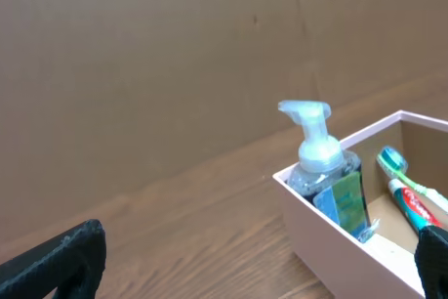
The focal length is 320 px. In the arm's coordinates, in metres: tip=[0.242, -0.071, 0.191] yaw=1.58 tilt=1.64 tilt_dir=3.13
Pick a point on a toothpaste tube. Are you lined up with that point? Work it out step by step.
Toothpaste tube: at (420, 216)
Spot straight below the gripper: below the picture
Error right in the picture ≈ 0.128 m
Error up in the picture ≈ 0.201 m
Picture right, in the arm's axes = (cos(yaw), sin(yaw)) = (cos(1.58), sin(1.58)) = (-0.009, 1.000)
Picture up, in the arm's axes = (-sin(yaw), cos(yaw)) = (-1.000, -0.009)
Move = error right · picture right + error up · picture up = 0.128 · (-0.009, 1.000) + 0.201 · (-1.000, -0.009) = (-0.202, 0.126) m
Goal = tip + move = (0.242, -0.071) + (-0.202, 0.126) = (0.040, 0.055) m
Length of the move = √((-0.202)² + 0.126²) = 0.238 m
Lined up (within 0.02 m)? 0.238 ≥ 0.02, so no
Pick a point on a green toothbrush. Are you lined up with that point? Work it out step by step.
Green toothbrush: at (391, 161)
Spot straight below the gripper: below the picture
Error right in the picture ≈ 0.116 m
Error up in the picture ≈ 0.242 m
Picture right, in the arm's axes = (cos(yaw), sin(yaw)) = (cos(1.58), sin(1.58)) = (-0.009, 1.000)
Picture up, in the arm's axes = (-sin(yaw), cos(yaw)) = (-1.000, -0.009)
Move = error right · picture right + error up · picture up = 0.116 · (-0.009, 1.000) + 0.242 · (-1.000, -0.009) = (-0.243, 0.114) m
Goal = tip + move = (0.242, -0.071) + (-0.243, 0.114) = (-0.001, 0.043) m
Length of the move = √((-0.243)² + 0.114²) = 0.268 m
Lined up (within 0.02 m)? 0.268 ≥ 0.02, so no
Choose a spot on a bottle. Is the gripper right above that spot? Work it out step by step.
Bottle: at (326, 176)
Spot straight below the gripper: below the picture
Error right in the picture ≈ 0.037 m
Error up in the picture ≈ 0.181 m
Picture right, in the arm's axes = (cos(yaw), sin(yaw)) = (cos(1.58), sin(1.58)) = (-0.009, 1.000)
Picture up, in the arm's axes = (-sin(yaw), cos(yaw)) = (-1.000, -0.009)
Move = error right · picture right + error up · picture up = 0.037 · (-0.009, 1.000) + 0.181 · (-1.000, -0.009) = (-0.181, 0.035) m
Goal = tip + move = (0.242, -0.071) + (-0.181, 0.035) = (0.061, -0.036) m
Length of the move = √((-0.181)² + 0.035²) = 0.184 m
Lined up (within 0.02 m)? 0.184 ≥ 0.02, so no
